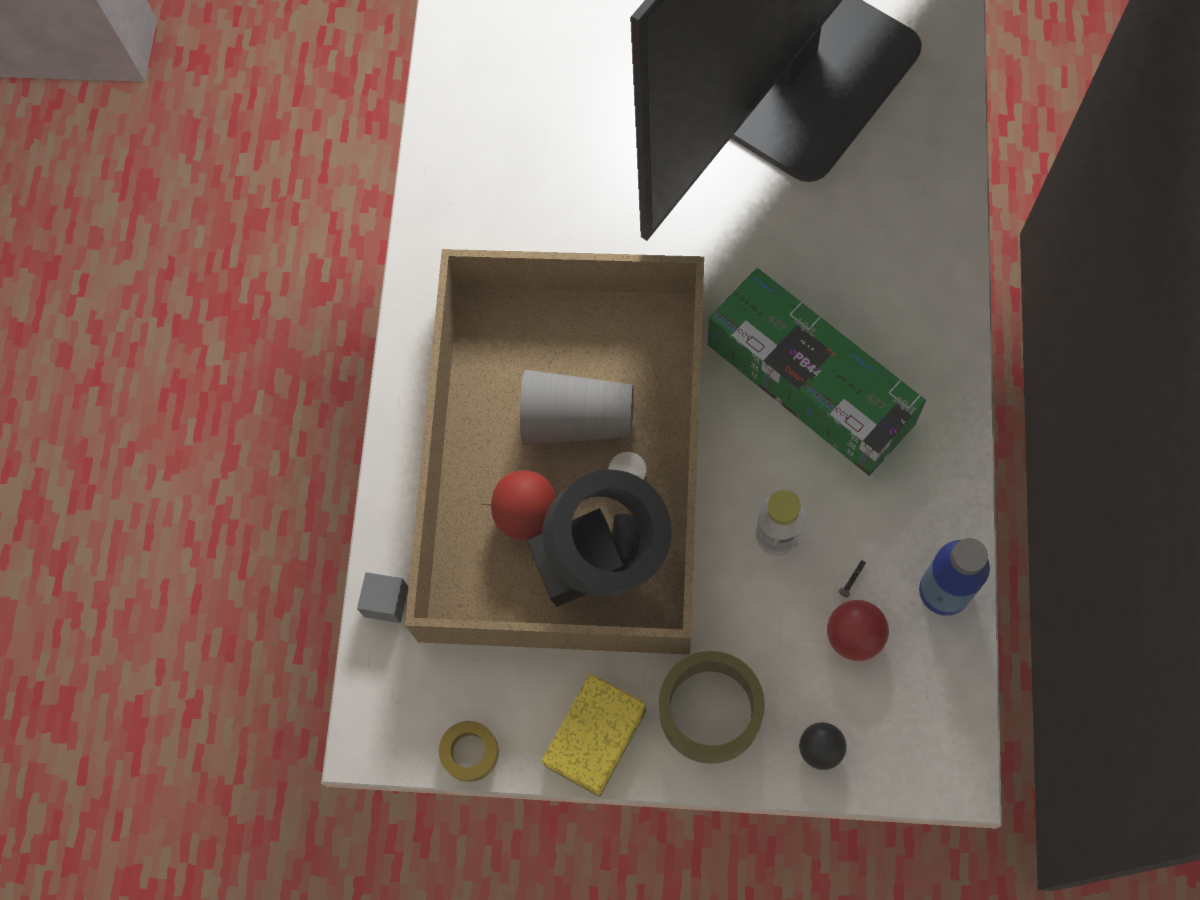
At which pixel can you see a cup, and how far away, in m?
(573,409), 1.440 m

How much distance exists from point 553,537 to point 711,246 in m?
0.397

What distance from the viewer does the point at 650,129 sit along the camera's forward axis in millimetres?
1294

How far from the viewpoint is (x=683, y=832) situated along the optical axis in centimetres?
205.7

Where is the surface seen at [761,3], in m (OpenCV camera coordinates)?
(0.144, -0.398, 1.345)

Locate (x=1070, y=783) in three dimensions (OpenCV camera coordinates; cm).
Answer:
(58.2, 41.2, 186.6)

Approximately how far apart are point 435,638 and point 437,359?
26.7 cm

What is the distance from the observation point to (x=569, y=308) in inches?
60.91

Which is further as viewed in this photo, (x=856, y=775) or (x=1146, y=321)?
(x=1146, y=321)

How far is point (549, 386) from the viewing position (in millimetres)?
1446

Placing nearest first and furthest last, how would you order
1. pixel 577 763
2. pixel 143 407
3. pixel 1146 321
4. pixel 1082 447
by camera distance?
pixel 577 763, pixel 1146 321, pixel 1082 447, pixel 143 407

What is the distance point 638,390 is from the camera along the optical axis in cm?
151.4

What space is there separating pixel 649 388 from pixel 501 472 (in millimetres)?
171

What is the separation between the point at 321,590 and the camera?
2.193 m

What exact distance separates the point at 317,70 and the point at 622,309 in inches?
45.71

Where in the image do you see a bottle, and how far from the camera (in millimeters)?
(780, 523), 1374 millimeters

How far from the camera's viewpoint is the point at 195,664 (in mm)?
2166

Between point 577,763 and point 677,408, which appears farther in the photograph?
point 677,408

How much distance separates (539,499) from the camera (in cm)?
141.7
